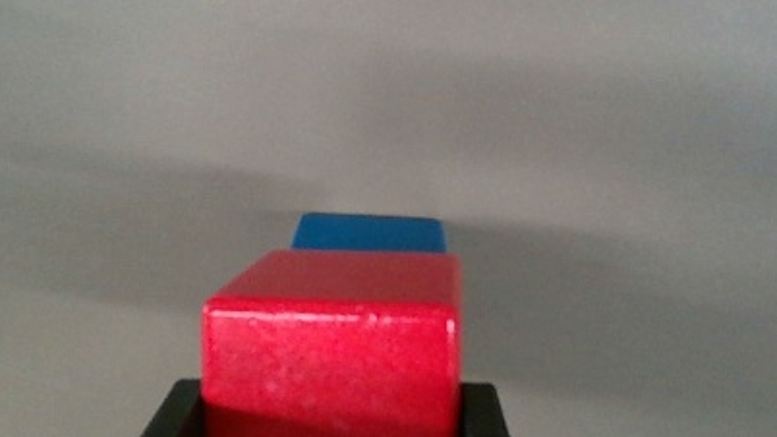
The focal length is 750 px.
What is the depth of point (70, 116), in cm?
25.8
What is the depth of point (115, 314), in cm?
27.6
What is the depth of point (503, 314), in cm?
27.2
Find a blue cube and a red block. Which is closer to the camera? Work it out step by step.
Blue cube: at (374, 234), depth: about 24.8 cm
Red block: at (333, 420), depth: about 14.5 cm
Comparison: 14.5 < 24.8
Closer to the camera: red block
